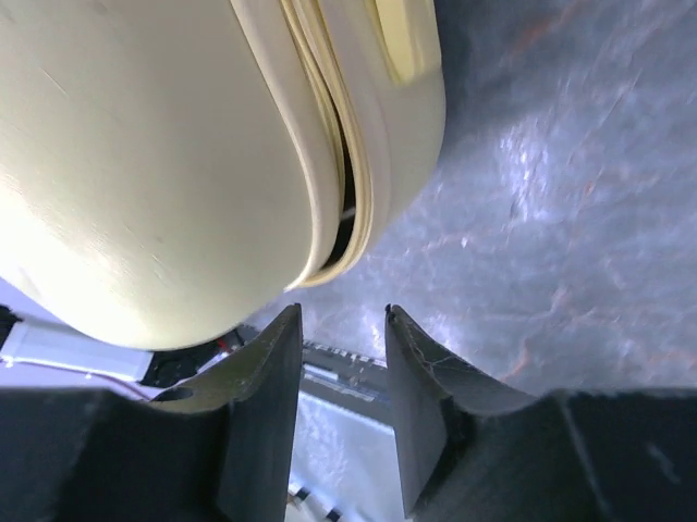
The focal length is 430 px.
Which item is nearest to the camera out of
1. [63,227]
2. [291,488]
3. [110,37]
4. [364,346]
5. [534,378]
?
[110,37]

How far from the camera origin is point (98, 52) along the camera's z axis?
0.119 m

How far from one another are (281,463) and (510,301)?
0.823 ft

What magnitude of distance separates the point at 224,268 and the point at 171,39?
0.272 feet

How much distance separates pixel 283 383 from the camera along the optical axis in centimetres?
10.5

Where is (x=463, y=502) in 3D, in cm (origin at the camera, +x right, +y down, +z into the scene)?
(1.7, 3.6, 6.3)

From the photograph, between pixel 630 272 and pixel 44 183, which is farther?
pixel 630 272

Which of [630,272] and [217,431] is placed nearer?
[217,431]

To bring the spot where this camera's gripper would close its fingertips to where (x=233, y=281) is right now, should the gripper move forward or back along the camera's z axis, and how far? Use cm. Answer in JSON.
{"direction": "forward", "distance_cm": 2.8}

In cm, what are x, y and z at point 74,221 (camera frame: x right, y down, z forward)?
(-9.2, -1.4, 14.2)

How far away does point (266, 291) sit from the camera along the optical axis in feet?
0.644

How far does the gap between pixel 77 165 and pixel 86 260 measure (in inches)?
1.49

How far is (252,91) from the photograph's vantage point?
143 mm

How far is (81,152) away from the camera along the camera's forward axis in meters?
0.131

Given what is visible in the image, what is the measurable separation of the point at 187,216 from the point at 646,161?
0.218 metres

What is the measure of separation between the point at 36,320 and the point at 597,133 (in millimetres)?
657

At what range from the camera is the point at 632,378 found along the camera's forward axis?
11.10 inches

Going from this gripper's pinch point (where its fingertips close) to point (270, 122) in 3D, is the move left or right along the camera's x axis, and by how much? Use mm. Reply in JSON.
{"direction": "left", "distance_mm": 26}

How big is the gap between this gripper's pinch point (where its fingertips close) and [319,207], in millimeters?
51

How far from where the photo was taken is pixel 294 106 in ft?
0.493

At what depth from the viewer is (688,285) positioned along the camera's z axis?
22.9 centimetres

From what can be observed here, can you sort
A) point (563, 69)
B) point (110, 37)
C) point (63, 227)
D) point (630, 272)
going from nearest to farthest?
point (110, 37)
point (63, 227)
point (563, 69)
point (630, 272)

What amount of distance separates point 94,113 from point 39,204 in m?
0.037

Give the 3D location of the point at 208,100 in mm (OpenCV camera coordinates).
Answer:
(-45, -53, 137)

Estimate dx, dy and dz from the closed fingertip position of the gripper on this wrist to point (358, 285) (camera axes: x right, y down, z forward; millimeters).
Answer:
(12, 6, 274)

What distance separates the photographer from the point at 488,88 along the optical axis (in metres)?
0.241

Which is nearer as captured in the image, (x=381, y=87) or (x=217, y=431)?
(x=217, y=431)
